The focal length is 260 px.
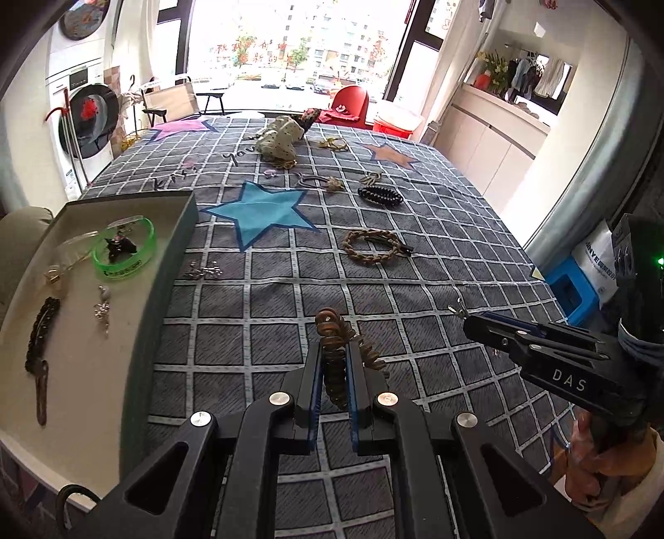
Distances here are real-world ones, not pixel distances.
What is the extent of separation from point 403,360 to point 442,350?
0.043m

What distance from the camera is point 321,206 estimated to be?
300mm

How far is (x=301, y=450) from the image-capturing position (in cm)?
6.6

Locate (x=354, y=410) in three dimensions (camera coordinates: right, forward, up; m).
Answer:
(0.006, 0.076, -0.041)

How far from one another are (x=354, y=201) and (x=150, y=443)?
0.337 m

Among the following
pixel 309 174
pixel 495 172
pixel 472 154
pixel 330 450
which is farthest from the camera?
pixel 472 154

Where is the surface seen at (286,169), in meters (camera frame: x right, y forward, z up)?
(-0.072, 0.348, 0.169)

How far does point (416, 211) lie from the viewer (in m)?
0.343

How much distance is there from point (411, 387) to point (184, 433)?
16.5 cm

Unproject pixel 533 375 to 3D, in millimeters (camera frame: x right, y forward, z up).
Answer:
(101, 95, -46)

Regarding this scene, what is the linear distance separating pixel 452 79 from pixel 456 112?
30.5 centimetres

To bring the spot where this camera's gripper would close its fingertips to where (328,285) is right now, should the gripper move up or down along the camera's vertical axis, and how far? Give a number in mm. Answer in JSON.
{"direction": "up", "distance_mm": 33}

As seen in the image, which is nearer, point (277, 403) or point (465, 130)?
point (277, 403)

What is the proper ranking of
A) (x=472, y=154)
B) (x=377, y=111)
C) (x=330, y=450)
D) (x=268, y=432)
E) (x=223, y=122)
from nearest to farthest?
(x=268, y=432) < (x=330, y=450) < (x=223, y=122) < (x=472, y=154) < (x=377, y=111)

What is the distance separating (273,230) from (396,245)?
13.1 cm

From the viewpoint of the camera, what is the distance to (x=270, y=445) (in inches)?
2.34

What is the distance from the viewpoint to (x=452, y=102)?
1.564 metres

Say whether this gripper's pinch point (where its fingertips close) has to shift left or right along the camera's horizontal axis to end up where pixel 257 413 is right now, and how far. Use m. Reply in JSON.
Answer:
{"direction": "left", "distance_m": 0.024}

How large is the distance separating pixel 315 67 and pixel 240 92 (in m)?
0.633

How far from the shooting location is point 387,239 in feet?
0.918

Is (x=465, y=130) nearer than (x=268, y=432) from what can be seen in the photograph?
No

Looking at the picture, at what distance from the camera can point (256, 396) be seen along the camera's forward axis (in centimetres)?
15.3

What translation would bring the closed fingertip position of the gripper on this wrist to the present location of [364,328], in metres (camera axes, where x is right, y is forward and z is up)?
(0.025, 0.075, -0.002)

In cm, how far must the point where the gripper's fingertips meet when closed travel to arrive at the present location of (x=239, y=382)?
7.7

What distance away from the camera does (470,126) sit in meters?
1.451

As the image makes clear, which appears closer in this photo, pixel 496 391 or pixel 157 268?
pixel 157 268

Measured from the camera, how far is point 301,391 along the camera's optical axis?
3.34 inches
